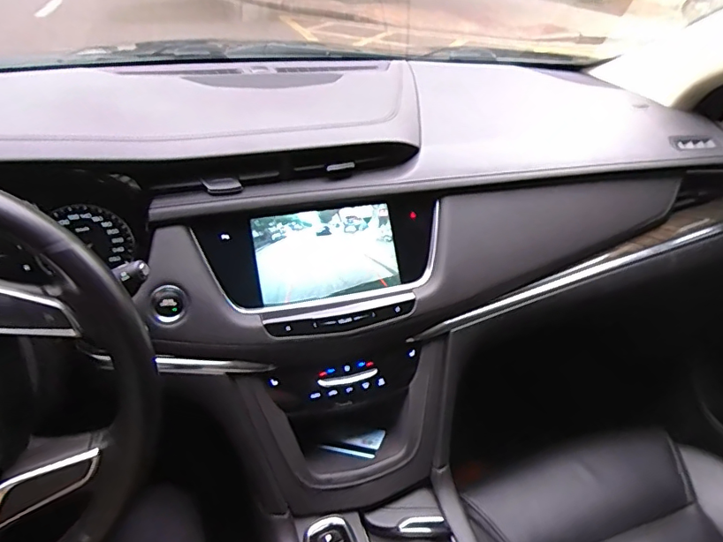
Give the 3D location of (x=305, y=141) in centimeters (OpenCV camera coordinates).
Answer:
(-6.6, -15.3, 60.1)

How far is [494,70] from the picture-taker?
1075 mm

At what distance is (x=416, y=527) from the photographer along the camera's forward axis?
2.018 ft

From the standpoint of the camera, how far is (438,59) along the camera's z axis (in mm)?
1094

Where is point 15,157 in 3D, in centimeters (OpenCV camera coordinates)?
(-32.1, -10.5, 47.3)

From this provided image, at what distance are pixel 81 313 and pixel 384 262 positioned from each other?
0.344m

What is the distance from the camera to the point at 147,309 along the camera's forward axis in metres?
0.556

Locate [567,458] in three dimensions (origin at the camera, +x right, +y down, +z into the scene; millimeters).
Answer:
(350, 319, 866)

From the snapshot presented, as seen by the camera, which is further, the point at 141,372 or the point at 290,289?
the point at 290,289

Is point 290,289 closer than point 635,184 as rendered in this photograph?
Yes

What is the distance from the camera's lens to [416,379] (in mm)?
647

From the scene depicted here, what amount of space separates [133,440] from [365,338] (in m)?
0.267

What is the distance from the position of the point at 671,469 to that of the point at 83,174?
98.0cm

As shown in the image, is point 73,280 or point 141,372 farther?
point 141,372

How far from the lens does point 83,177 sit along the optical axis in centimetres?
53.8

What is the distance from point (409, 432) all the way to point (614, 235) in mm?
406

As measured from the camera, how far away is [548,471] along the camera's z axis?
84.4cm

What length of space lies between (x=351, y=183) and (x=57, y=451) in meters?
0.406

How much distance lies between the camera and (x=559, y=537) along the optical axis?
76.5 centimetres

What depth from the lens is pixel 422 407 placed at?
64.8 centimetres

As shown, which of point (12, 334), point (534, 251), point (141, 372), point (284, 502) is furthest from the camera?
point (534, 251)

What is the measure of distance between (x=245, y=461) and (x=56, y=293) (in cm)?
30.2

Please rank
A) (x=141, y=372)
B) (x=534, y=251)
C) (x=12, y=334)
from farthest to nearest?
(x=534, y=251) > (x=141, y=372) > (x=12, y=334)
